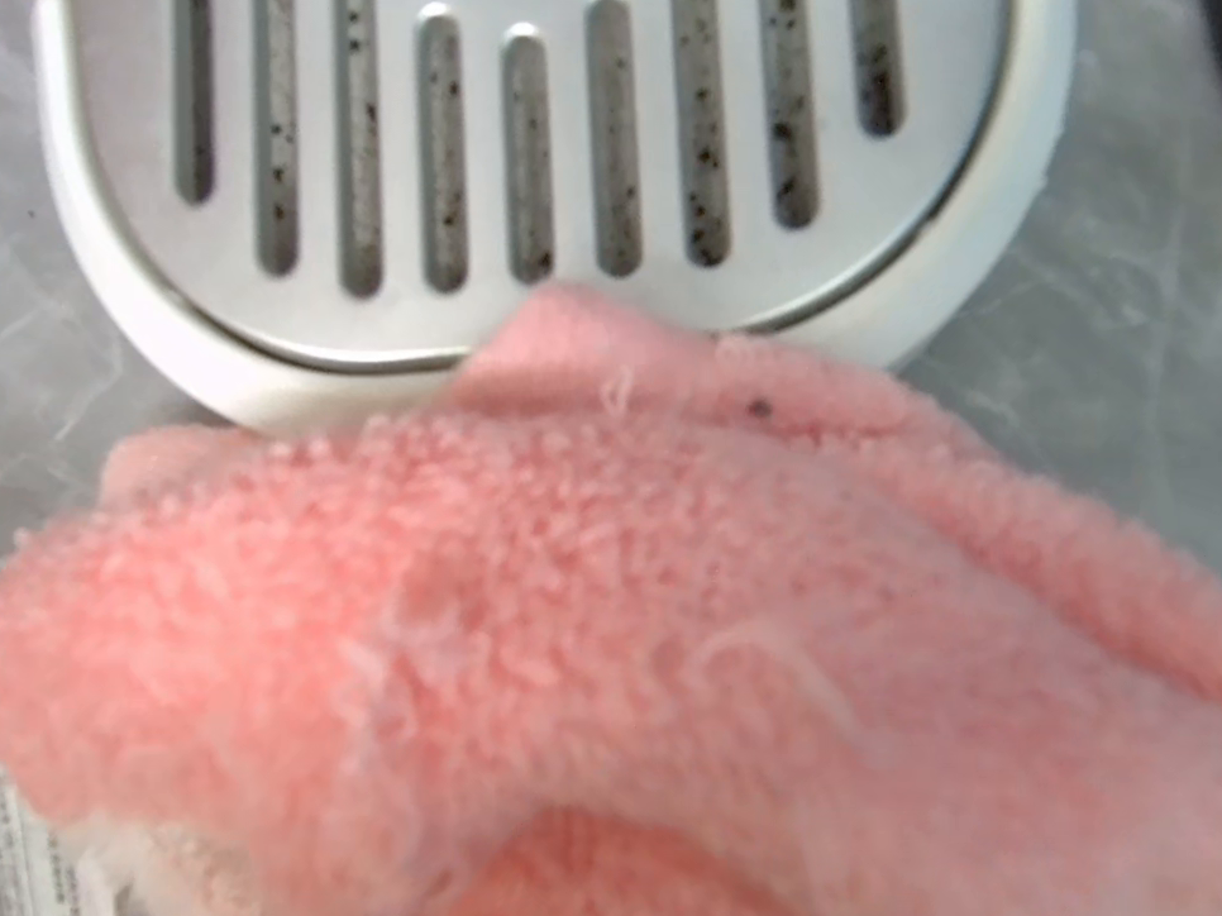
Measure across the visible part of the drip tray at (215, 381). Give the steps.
Real size: about 12.1 cm
Opposite edges: (38, 92), (1069, 92)
Apparent size = 1069 - 38 = 1031 px
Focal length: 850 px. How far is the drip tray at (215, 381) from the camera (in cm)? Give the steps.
Distance = focal length * real size / apparent size = 850 * 12.1 / 1031 = 10.0 cm
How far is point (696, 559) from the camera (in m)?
0.070
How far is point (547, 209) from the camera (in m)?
0.100
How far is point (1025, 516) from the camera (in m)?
0.084
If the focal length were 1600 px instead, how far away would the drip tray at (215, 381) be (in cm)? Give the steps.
Distance = focal length * real size / apparent size = 1600 * 12.1 / 1031 = 18.8 cm
